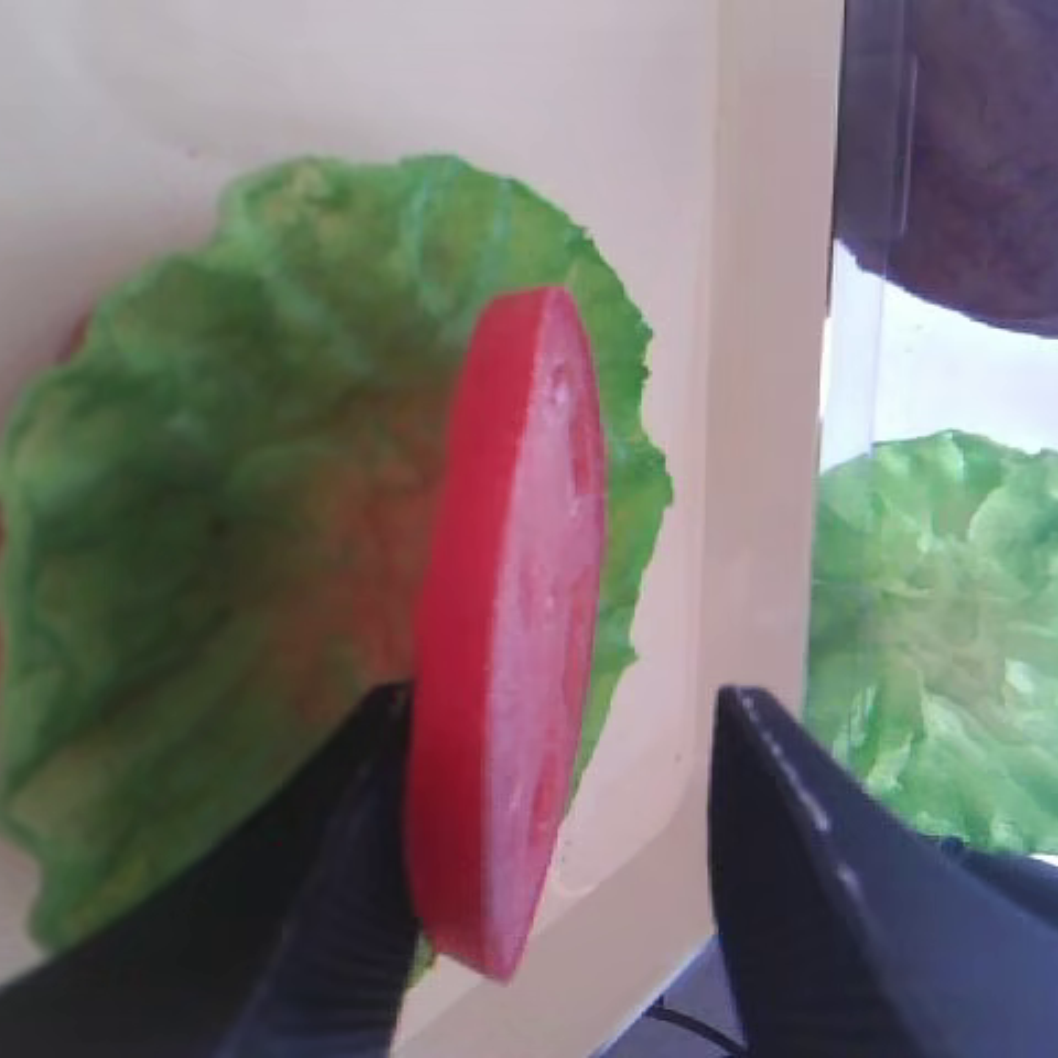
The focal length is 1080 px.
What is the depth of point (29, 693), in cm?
10.9
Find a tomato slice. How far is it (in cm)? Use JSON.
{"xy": [510, 664], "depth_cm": 10.2}
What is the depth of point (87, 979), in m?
0.07
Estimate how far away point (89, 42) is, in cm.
12.7
